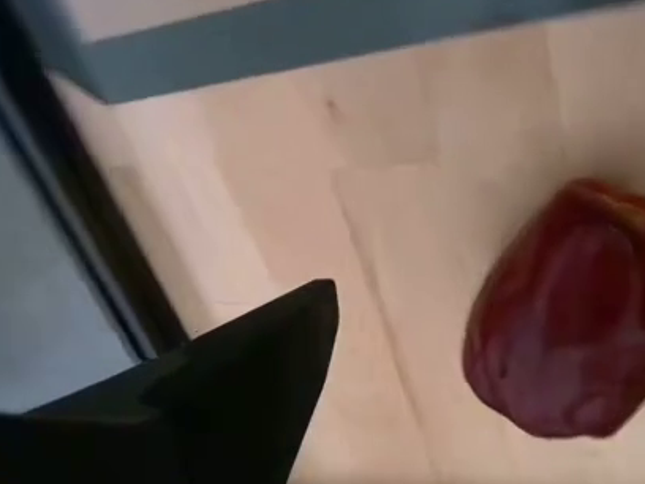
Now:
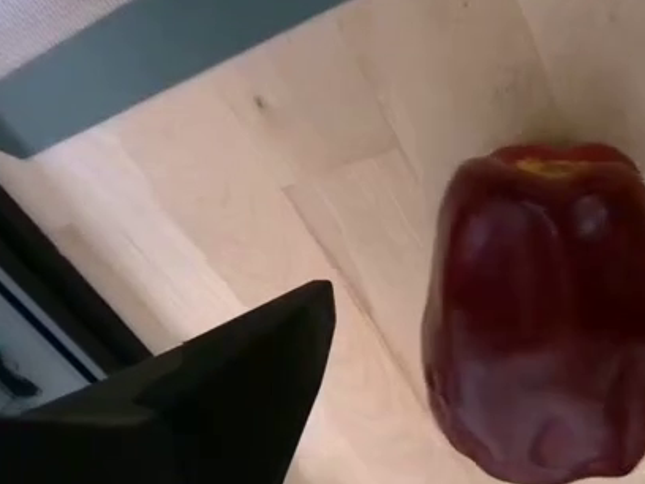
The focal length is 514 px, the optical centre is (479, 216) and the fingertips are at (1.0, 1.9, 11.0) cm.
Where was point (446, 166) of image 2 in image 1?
[472, 181]
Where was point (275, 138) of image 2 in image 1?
[337, 133]
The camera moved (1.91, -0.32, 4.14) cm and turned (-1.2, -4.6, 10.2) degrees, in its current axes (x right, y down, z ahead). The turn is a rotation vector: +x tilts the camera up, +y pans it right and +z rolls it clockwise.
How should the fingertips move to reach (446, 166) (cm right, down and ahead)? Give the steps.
Match in image 1: (472, 181)
Lens distortion: small
Without the rotation = (472, 181) rotated by (1.2, 4.6, -10.2) degrees = (506, 168)
Disparity in x = 506 − 446 = 60 px
Pixels from centre = 506 − 479 = 27 px
Depth = (focal length × move right − pixels from centre × move ahead) / disparity = (514 × 1.91 − 27 × 4.14) / 60 = (981.74 − 111.78) / 60 = 869.96 / 60 = 14.5 cm
Right of the camera = (x − centre x) × depth / focal length = (446 − 479) × 14.5 / 514 = -0.9 cm
Down from the camera = (y − centre y) × depth / focal length = (166 − 216) × 14.5 / 514 = -1.4 cm
From the fingertips = (right, down, depth) − fingertips = (-0.9, -1.4, 14.5) − (1.0, 1.9, 11.0) = (-1.9, -3.3, 3.5) cm
Is that point where the fingertips would close? no
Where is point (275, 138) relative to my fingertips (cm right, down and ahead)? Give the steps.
Match in image 1: (337, 133)
Lens distortion: small
Without the rotation = (337, 133) rotated by (1.2, 4.6, -10.2) degrees = (367, 146)
Disparity in x = 367 − 275 = 92 px
Pixels from centre = 367 − 479 = -112 px
Depth = (focal length × move right − pixels from centre × move ahead) / disparity = (514 × 1.91 − (-112) × 4.14) / 92 = (981.74 − (-463.68)) / 92 = 1445.42 / 92 = 15.7 cm
Right of the camera = (x − centre x) × depth / focal length = (275 − 479) × 15.7 / 514 = -6.2 cm
Down from the camera = (y − centre y) × depth / focal length = (138 − 216) × 15.7 / 514 = -2.4 cm
From the fingertips = (right, down, depth) − fingertips = (-6.2, -2.4, 15.7) − (1.0, 1.9, 11.0) = (-7.2, -4.3, 4.7) cm
Is that point where the fingertips would close? no
